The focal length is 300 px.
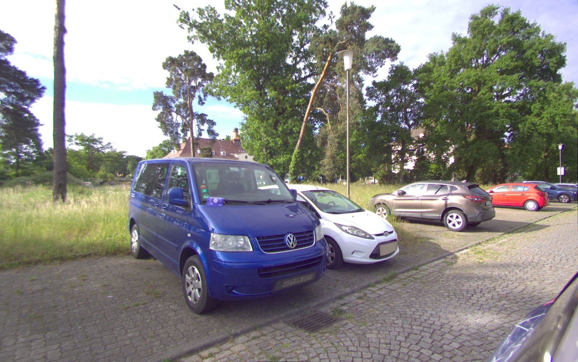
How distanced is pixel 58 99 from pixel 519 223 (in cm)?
1931

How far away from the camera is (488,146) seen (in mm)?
40967

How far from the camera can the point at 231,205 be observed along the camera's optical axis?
3.79 metres

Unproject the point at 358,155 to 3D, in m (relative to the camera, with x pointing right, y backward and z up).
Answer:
(14.62, -59.65, 4.17)

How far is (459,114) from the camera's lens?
46796 mm

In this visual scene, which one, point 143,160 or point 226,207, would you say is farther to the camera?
point 143,160

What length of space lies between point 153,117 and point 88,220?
42040mm

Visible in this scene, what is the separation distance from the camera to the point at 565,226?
10.0 meters

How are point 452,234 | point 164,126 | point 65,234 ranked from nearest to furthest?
point 65,234, point 452,234, point 164,126

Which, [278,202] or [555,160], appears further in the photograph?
[555,160]

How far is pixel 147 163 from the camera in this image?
19.5 ft

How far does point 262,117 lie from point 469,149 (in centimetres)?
3105

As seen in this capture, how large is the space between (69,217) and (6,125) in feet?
133

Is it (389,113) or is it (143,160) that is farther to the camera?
(389,113)

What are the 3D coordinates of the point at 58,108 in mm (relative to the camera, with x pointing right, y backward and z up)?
(-9863, -12990, 2875)

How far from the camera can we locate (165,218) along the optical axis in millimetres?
4517

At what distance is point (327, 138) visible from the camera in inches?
1324

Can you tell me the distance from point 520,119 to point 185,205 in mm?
48585

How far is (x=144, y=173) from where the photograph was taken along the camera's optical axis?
594 centimetres

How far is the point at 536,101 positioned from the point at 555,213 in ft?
116

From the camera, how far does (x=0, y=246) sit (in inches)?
220

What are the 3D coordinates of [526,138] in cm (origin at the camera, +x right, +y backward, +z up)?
(3257, -4041, 501)

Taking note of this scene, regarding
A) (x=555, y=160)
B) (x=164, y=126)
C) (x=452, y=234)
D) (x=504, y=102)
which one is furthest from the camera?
(x=555, y=160)
